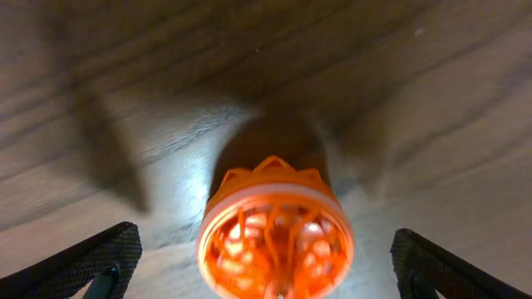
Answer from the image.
If the end effector should aim straight at the round orange lattice toy, what in-plane move is needed? Give it in mm. Count right and up as positive.
4, 12
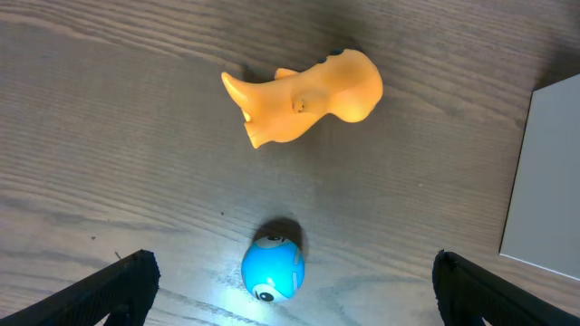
If the end effector should aim straight at the yellow toy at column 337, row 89, what in-plane move is needed? Give it in mm. Positive means right and up.
41, 16
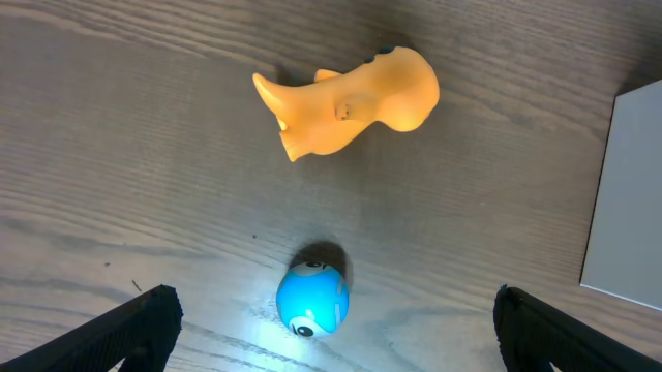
If the end effector should aim straight at the yellow toy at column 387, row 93, what in-plane move is needed? Give it in mm. Use signs: + is right and up.
42, 23
